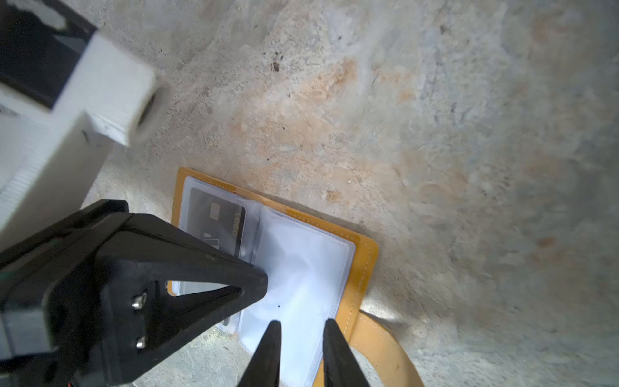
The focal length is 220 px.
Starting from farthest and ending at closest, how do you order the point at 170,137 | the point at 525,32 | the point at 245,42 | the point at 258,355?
the point at 170,137 > the point at 245,42 > the point at 525,32 > the point at 258,355

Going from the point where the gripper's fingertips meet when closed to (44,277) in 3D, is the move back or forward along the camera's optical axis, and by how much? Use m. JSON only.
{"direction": "back", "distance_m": 0.022}

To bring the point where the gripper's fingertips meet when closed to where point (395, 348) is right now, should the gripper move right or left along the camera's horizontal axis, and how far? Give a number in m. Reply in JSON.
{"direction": "right", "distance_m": 0.052}

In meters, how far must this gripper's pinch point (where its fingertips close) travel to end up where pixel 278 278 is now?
0.05

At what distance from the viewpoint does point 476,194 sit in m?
0.10

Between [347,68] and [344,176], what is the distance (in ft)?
0.18

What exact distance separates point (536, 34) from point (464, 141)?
4.4 centimetres

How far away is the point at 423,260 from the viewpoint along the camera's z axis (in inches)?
4.45

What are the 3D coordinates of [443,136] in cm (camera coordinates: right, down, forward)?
(7.0, -3.1, 10.5)

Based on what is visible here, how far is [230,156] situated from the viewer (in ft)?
0.53

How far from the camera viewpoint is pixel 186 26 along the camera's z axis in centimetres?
16.9

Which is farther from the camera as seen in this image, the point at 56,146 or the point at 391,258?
the point at 391,258

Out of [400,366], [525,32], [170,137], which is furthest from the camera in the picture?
[170,137]

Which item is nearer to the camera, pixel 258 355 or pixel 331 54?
pixel 258 355

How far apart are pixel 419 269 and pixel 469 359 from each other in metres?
0.05

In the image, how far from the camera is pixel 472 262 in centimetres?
10.4

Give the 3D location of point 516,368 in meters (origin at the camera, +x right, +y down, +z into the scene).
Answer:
(0.101, 0.071, 0.100)

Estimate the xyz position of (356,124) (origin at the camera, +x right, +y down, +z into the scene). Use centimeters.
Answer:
(3.2, -4.2, 12.1)

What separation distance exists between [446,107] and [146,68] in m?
0.13

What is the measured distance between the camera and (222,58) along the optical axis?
0.16 meters

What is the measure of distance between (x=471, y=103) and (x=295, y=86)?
0.09 meters

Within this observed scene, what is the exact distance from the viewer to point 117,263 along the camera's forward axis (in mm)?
86

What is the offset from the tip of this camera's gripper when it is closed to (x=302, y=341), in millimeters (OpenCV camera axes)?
(1, 33, 48)

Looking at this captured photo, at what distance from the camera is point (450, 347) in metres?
0.11

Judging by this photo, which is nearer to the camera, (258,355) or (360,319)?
(258,355)

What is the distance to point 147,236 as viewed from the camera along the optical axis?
10.5 centimetres
